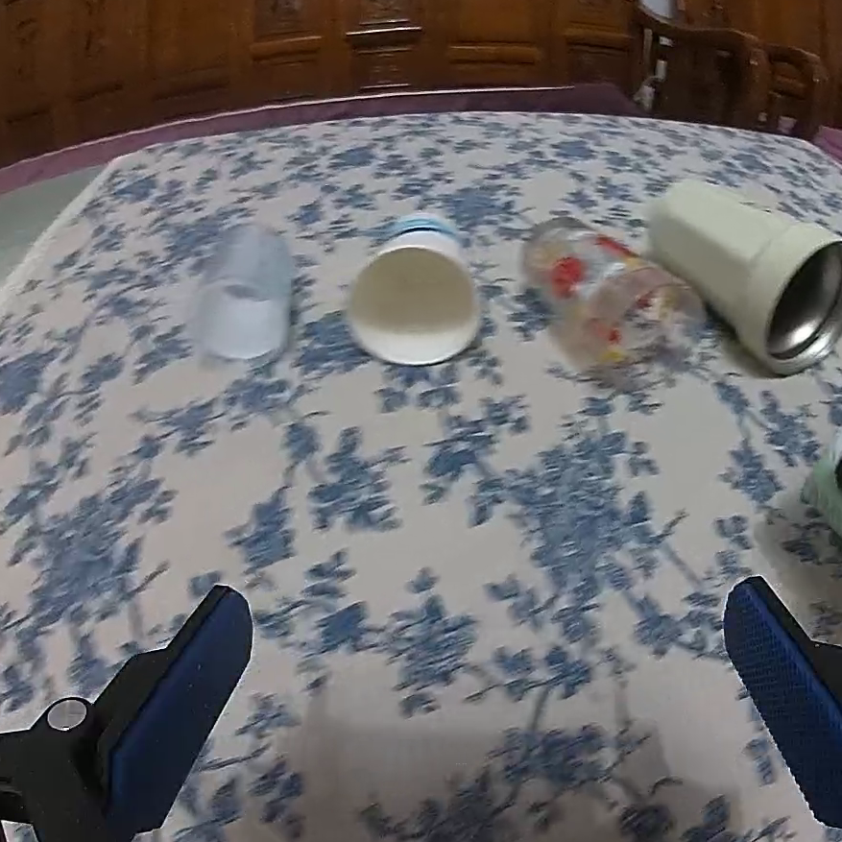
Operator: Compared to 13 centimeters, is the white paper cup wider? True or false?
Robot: false
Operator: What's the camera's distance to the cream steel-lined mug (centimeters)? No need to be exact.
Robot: 29
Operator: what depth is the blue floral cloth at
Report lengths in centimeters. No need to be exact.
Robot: 24
